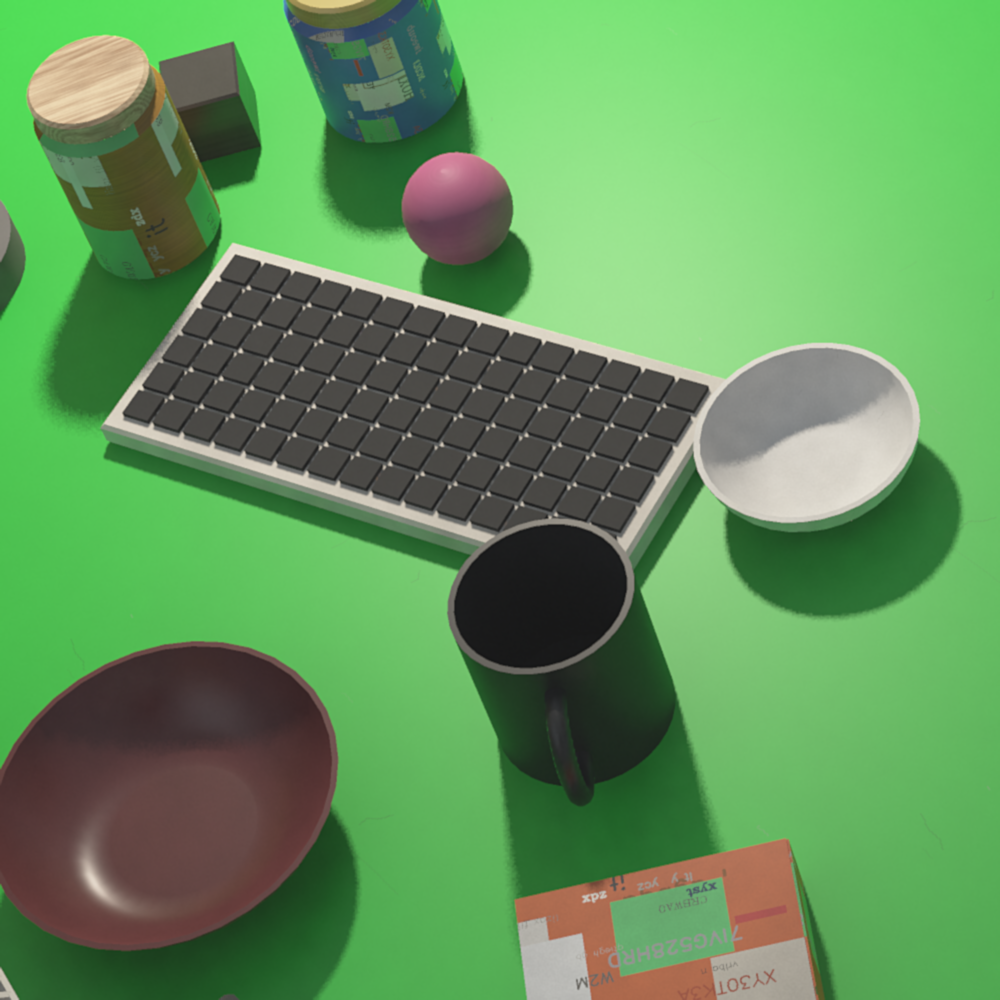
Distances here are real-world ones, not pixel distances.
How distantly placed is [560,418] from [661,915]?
11.96 inches

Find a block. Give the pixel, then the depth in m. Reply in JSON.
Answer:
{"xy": [214, 100], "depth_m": 1.951}

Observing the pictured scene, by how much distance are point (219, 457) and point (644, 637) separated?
0.29m

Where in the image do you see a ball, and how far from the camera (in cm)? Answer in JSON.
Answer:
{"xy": [457, 208], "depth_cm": 184.9}

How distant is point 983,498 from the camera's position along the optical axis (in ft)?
5.64

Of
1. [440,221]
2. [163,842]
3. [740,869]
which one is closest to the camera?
[740,869]

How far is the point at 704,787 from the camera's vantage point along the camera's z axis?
165.6 centimetres

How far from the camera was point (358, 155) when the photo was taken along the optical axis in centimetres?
196.0

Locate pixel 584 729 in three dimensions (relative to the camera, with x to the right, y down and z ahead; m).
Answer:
(0.038, 0.102, 1.640)

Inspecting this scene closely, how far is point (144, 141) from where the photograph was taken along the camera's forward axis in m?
1.87

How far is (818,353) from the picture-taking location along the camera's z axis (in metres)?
1.76

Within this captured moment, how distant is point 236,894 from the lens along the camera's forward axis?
1675mm

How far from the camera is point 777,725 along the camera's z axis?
166.7 centimetres

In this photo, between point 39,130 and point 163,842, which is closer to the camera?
point 163,842

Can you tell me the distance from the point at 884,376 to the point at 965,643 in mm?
147

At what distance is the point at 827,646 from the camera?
1.69 metres

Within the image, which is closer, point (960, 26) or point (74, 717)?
point (74, 717)

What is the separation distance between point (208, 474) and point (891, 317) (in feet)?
1.14

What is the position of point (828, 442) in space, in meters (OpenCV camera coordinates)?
(0.156, -0.027, 1.756)
